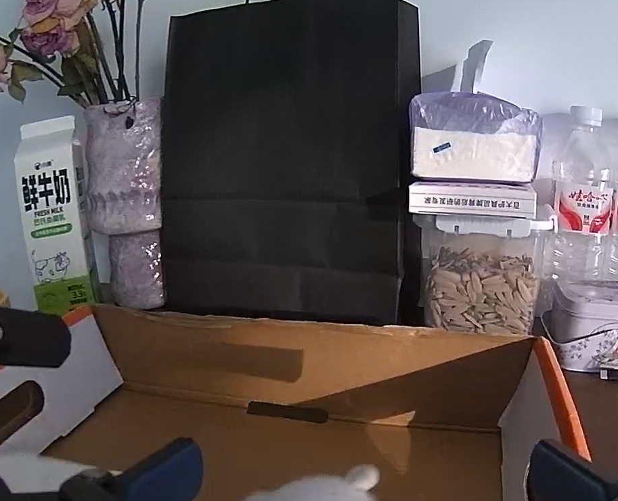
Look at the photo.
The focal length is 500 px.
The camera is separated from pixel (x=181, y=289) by 53.3cm.
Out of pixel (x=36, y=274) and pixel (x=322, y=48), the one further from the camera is pixel (x=36, y=274).
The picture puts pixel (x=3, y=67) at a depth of 47.6cm.
